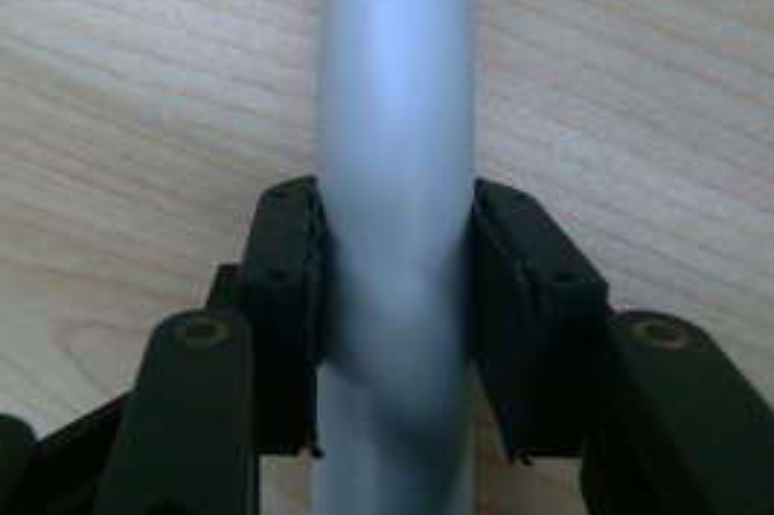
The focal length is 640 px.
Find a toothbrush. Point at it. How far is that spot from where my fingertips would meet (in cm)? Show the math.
Where the fingertips would meet: at (386, 225), depth ≈ 11.2 cm
Toothbrush: at (391, 481), depth ≈ 8.3 cm
Ahead = object depth - fingertip depth = 8.3 - 11.2 = -2.9 cm
Right of the fingertips ≈ -0.2 cm
Down from the fingertips ≈ 3.2 cm
Straight-line distance = √(ahead² + right² + down²) = √((-2.9)² + (-0.2)² + 3.2²) = 4.3 cm
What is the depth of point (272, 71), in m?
0.114
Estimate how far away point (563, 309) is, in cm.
7.0
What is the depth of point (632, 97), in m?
0.111
